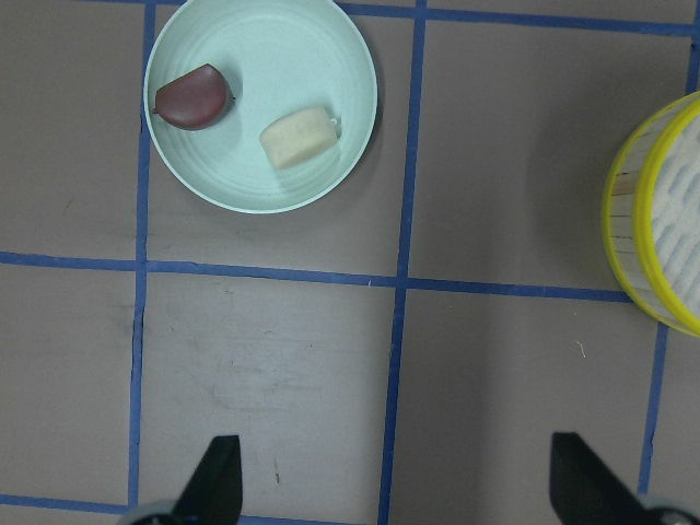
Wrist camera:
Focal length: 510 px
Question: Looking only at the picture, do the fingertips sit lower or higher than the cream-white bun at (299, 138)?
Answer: The fingertips are lower in the picture.

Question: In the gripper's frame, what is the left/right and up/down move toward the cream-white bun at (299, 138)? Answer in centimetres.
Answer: Move the gripper 5.7 centimetres to the left and 13.4 centimetres up.

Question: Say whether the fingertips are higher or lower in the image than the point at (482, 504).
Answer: The fingertips are higher in the image.

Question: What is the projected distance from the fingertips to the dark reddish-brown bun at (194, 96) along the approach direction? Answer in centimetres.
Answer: 27.5 centimetres or so.

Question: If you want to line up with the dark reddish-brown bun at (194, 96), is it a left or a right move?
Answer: From what I can see, left.

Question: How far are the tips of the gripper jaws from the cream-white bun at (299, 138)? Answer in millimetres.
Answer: 312 millimetres in a straight line.

